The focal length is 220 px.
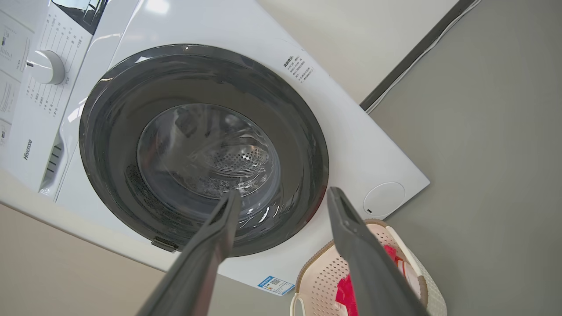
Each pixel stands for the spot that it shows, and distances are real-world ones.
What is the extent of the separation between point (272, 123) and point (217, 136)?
0.469 feet

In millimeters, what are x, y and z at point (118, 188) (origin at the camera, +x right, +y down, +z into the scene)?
(-357, 66, 466)

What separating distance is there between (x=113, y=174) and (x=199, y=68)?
30.7 cm

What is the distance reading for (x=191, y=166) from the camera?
508 mm

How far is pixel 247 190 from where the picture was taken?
1.773 ft

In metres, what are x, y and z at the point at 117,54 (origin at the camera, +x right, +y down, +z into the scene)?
(-0.279, -0.178, 0.356)

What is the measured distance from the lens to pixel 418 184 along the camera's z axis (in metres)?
0.565

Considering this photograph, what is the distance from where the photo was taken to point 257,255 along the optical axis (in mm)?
632

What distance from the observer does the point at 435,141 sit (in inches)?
25.14

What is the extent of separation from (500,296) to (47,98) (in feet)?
2.998

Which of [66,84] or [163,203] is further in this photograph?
[163,203]

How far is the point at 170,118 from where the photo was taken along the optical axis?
1.392 ft

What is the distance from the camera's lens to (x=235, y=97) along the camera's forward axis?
37.6 cm

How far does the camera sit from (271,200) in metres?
0.522

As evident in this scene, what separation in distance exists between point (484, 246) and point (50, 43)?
90.1 cm

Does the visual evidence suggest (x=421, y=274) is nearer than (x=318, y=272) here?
Yes

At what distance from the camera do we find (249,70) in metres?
0.344

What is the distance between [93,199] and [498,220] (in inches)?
34.71

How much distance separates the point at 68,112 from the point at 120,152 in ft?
0.385

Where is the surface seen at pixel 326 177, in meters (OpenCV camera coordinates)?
(0.097, 0.041, 0.463)
